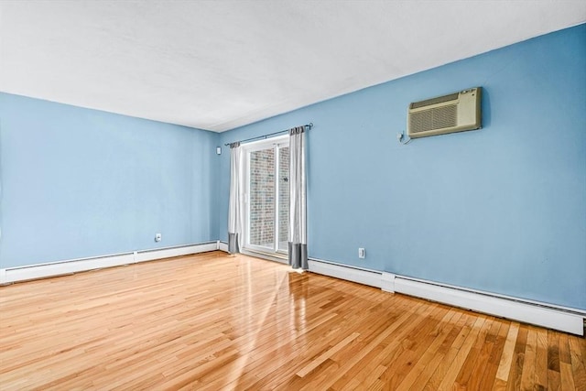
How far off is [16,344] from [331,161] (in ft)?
11.8

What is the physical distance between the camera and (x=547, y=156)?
2318 millimetres

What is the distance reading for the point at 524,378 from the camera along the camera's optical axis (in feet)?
5.44

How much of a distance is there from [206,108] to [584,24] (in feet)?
13.9

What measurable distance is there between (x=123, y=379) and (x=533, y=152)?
3564 millimetres

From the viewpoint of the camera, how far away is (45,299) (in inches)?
118

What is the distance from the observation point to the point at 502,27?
87.5 inches

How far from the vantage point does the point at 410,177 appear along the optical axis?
3098 millimetres

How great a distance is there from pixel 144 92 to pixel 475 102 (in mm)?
3872

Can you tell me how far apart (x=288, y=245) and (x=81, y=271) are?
3.15 m

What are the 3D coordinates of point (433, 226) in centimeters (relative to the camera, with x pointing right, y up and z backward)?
(151, -34, -292)

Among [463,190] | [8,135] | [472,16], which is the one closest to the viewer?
[472,16]

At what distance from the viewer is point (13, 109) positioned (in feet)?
11.8

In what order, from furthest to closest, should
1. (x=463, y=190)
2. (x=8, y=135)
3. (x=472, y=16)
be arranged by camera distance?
(x=8, y=135)
(x=463, y=190)
(x=472, y=16)

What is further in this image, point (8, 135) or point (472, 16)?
point (8, 135)

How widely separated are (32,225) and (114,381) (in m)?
3.33

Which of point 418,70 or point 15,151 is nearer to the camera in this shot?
point 418,70

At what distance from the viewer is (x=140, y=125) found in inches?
186

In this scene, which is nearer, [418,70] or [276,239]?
[418,70]

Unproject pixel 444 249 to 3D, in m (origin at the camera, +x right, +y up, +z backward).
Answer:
(1.59, -0.57, -2.84)

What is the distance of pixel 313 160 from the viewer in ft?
13.4

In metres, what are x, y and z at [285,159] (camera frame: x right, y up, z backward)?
(-0.14, 0.64, -4.88)

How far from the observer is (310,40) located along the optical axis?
7.88 ft
